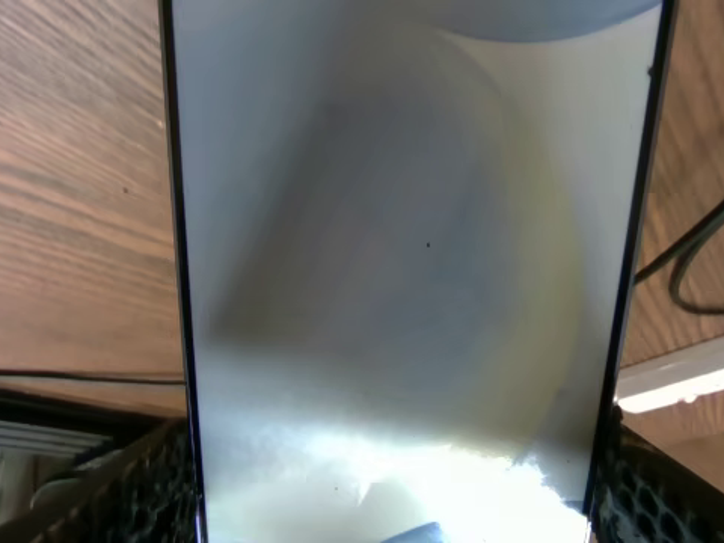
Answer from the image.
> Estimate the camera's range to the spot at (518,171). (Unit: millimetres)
75 millimetres
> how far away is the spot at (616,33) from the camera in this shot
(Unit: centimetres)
6.8 centimetres
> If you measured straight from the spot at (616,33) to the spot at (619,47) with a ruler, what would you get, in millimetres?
2 millimetres
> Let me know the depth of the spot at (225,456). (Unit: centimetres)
9.2 centimetres
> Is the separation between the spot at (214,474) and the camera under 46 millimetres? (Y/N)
N
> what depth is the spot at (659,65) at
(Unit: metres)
0.069 metres
